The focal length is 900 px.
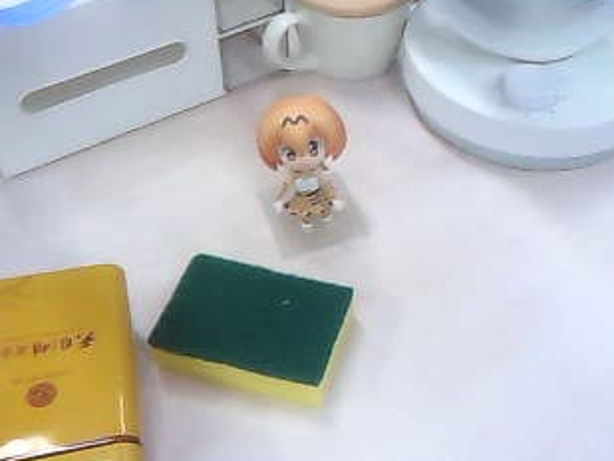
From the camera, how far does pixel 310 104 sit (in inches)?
22.27

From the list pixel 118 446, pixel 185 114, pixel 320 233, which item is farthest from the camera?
pixel 185 114

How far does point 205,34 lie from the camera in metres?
0.669

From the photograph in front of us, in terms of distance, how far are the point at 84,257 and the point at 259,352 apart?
0.520ft

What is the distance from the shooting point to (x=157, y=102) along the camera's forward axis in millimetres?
691

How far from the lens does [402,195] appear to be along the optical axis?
64.2 centimetres

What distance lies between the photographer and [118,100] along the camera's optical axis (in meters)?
0.670

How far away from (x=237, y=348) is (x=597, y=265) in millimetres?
247

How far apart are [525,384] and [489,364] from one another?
0.079ft

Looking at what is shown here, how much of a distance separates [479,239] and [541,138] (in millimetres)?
86

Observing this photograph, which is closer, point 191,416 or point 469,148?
point 191,416

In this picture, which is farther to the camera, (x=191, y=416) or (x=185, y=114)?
(x=185, y=114)

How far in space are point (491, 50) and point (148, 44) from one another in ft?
0.816

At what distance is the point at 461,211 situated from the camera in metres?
0.630

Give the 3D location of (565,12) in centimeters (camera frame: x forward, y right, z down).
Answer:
(65.5, 19.4, -16.4)

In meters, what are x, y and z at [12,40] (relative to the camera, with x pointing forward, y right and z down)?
(0.594, -0.187, -0.122)

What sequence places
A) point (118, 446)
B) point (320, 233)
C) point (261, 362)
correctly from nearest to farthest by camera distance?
point (118, 446) < point (261, 362) < point (320, 233)

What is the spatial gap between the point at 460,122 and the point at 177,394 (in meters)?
0.273

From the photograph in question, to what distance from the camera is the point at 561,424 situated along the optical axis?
51.9cm

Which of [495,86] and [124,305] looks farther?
[495,86]

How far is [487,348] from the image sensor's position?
554 millimetres

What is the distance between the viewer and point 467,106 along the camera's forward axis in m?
0.632

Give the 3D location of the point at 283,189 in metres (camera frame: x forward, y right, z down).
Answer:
(0.591, -0.015, -0.027)
